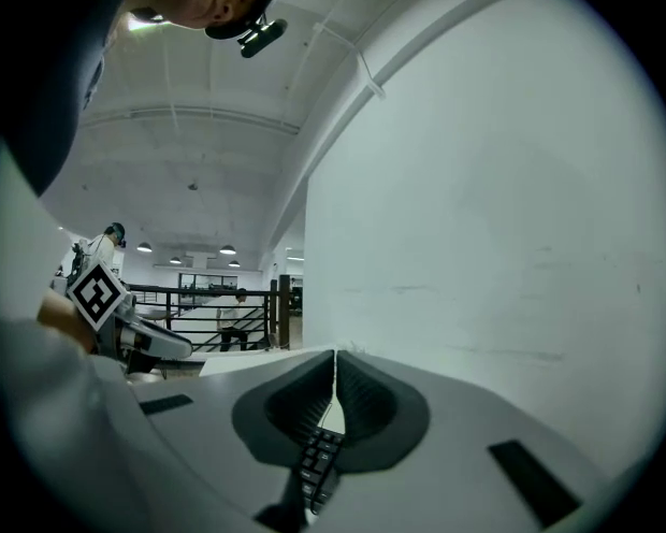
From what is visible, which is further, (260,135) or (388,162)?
(260,135)

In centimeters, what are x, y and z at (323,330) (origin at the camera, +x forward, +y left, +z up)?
(95.4, 5.7, -39.4)

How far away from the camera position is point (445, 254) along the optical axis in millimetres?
369

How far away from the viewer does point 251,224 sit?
18.160 ft

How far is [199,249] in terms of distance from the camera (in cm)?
542.6

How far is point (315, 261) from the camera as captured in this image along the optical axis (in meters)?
1.157

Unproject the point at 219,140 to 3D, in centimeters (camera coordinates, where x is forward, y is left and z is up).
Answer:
(213.1, 205.0, 227.5)

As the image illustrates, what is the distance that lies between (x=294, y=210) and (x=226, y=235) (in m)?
5.374

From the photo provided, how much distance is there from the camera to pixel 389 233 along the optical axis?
21.83 inches

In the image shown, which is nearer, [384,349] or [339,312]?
[384,349]

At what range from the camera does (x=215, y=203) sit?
4098 mm

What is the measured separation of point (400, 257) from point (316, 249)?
0.735 m

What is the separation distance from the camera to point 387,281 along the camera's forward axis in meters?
0.547

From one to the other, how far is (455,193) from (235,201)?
206.79 inches

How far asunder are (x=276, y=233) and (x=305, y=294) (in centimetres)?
230.0

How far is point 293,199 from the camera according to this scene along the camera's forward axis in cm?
191.1

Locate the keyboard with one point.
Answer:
[318,459]

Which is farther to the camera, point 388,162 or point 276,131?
point 276,131
